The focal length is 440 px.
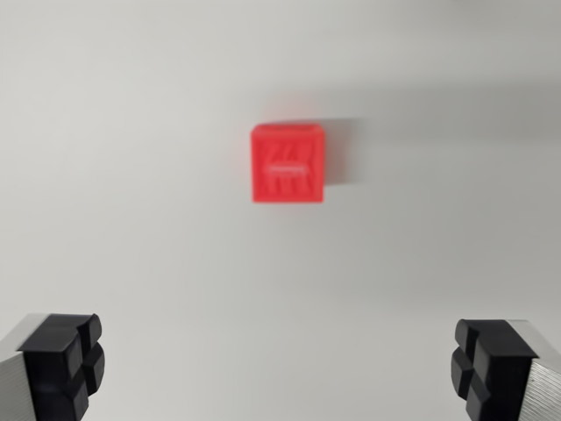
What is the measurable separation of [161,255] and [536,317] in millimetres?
349

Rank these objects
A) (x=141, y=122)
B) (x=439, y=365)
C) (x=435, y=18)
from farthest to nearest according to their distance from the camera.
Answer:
(x=439, y=365) > (x=141, y=122) > (x=435, y=18)

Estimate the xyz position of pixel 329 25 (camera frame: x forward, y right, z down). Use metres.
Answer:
(0.346, 0.032, -0.144)

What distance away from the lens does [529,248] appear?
0.40 meters

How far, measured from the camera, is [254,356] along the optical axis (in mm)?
429

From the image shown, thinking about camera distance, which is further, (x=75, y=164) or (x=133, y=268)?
(x=133, y=268)

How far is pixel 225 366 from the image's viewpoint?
0.43 metres

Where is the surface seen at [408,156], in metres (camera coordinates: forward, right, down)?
(0.374, 0.101, -0.047)

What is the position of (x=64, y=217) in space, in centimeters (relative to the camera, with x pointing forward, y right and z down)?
(39.2, -19.5, 0.4)

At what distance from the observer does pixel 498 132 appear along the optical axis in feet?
1.21

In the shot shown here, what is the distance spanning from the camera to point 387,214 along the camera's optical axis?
1.274 ft

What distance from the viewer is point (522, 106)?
0.36 meters

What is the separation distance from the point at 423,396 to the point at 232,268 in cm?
22.9

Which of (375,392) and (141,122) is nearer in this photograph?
(141,122)

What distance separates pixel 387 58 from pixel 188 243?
230 mm

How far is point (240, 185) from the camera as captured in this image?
1.253 ft

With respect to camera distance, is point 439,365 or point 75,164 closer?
point 75,164

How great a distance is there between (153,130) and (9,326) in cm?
24.0

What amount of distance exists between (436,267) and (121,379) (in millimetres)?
320

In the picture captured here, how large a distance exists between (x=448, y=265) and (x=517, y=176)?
9.5 cm

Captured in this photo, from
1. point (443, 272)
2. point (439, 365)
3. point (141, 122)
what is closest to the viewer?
point (141, 122)

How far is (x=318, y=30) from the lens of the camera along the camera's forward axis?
347 millimetres

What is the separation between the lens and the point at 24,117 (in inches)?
14.49
